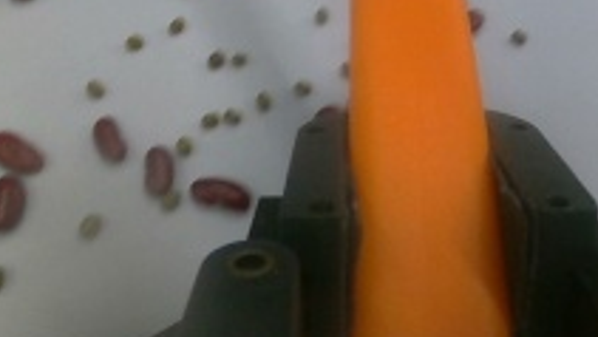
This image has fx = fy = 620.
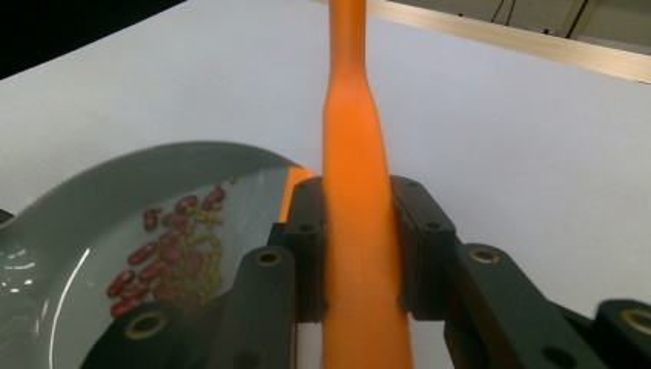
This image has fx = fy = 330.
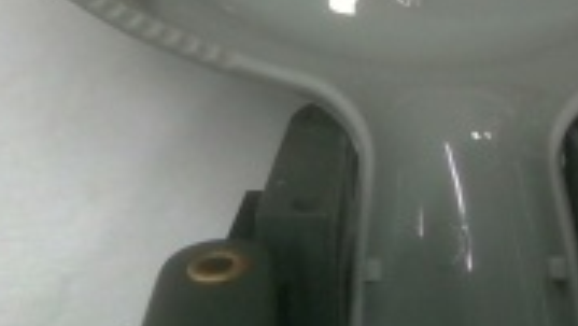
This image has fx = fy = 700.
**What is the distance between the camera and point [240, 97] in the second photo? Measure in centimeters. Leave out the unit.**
30.9

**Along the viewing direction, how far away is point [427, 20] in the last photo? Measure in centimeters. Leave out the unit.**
11.8

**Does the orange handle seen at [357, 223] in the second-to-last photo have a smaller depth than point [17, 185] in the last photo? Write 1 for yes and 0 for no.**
1

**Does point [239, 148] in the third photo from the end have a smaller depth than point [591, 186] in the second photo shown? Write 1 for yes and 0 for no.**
1

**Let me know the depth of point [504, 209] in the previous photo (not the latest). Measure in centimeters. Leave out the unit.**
21.0

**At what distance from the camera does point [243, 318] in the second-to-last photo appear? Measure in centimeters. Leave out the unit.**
5.5

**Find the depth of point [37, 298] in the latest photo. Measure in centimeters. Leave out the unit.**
12.4

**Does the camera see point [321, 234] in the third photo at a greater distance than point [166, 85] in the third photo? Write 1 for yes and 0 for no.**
0

